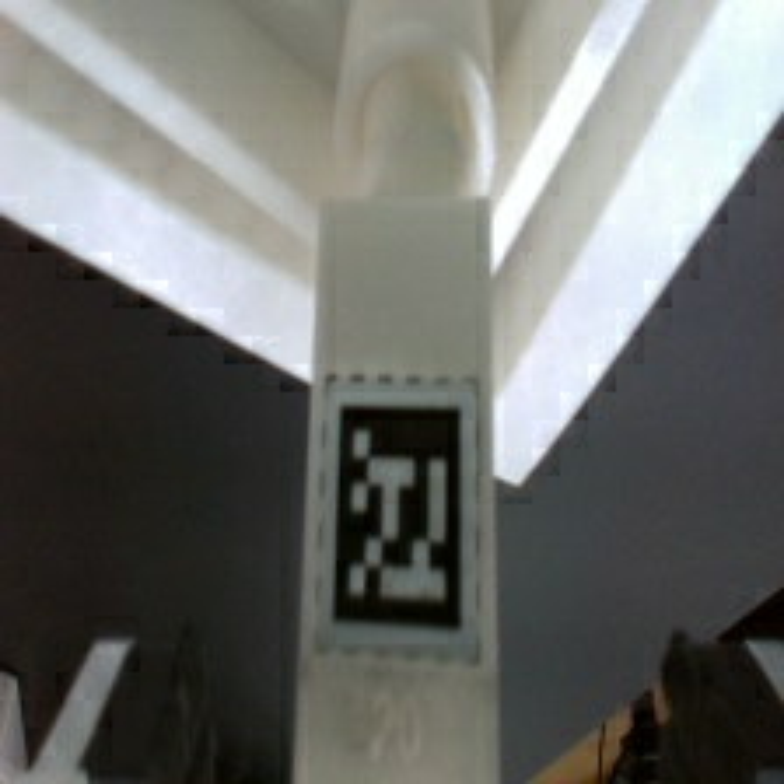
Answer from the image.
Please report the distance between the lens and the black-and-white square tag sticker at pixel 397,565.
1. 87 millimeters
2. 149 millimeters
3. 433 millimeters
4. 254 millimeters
1
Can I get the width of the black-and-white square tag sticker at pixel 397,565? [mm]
24 millimeters
